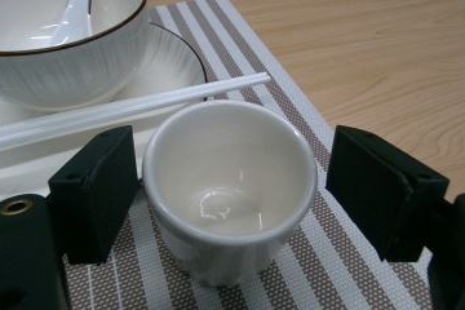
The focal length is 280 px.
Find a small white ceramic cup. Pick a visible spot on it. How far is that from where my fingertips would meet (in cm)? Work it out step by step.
Where the fingertips would meet: at (228, 142), depth ≈ 10.8 cm
Small white ceramic cup: at (230, 167), depth ≈ 15.0 cm
Ahead = object depth - fingertip depth = 15.0 - 10.8 = 4.2 cm
Right of the fingertips ≈ 0.3 cm
Down from the fingertips ≈ 1.1 cm
Total distance = √(ahead² + right² + down²) = √(4.2² + 0.3² + 1.1²) = 4.4 cm
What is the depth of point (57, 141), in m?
0.182
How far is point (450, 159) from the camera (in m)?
0.194
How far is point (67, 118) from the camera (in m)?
0.153
